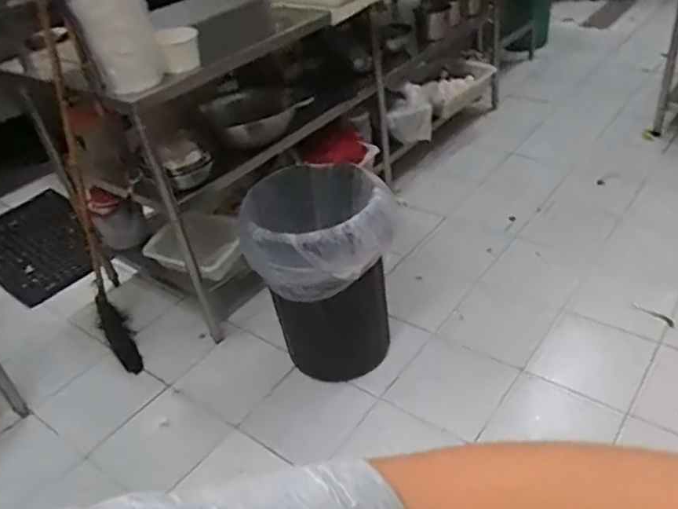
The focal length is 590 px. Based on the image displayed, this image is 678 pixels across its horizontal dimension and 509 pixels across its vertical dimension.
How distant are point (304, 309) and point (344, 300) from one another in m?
0.12

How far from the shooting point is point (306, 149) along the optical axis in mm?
2311

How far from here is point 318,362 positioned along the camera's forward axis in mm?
1907

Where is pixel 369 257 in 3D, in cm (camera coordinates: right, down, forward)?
(8.6, 0.8, 163.7)

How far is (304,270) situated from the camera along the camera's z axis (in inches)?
62.83

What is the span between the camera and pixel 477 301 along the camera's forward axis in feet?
6.94

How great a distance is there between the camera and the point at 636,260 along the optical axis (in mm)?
2117

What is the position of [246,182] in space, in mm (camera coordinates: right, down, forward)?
(-345, -267, 2214)

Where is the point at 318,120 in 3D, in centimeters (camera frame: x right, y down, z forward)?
(-8.0, -51.9, 230.2)

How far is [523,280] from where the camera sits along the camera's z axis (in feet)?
7.06

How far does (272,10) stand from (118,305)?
54.78 inches

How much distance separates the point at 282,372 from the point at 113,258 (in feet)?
3.16

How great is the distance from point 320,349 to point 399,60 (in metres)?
1.50

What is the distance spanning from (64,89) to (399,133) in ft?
4.78

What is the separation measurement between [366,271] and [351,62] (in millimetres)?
1226

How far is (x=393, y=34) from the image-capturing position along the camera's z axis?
2.54 meters

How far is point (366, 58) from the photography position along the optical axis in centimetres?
250.1

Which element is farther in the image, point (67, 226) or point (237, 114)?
point (67, 226)

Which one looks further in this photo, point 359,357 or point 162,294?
point 162,294

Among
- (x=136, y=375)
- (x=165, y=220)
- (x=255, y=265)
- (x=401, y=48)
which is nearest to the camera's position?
(x=255, y=265)

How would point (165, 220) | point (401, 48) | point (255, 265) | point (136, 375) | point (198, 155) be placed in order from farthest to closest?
point (401, 48)
point (136, 375)
point (165, 220)
point (198, 155)
point (255, 265)

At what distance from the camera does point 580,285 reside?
2.08 meters

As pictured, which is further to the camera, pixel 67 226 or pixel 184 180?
pixel 67 226
